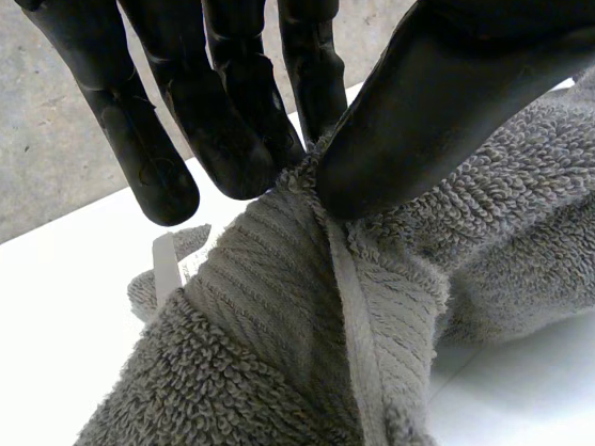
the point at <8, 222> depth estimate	54.2cm.
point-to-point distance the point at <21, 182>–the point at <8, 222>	5.5cm.
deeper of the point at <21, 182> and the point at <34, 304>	The point at <21, 182>.
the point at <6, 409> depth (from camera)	26.9cm.
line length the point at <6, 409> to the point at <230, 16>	28.6cm.
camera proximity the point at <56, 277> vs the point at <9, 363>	The point at <9, 363>.
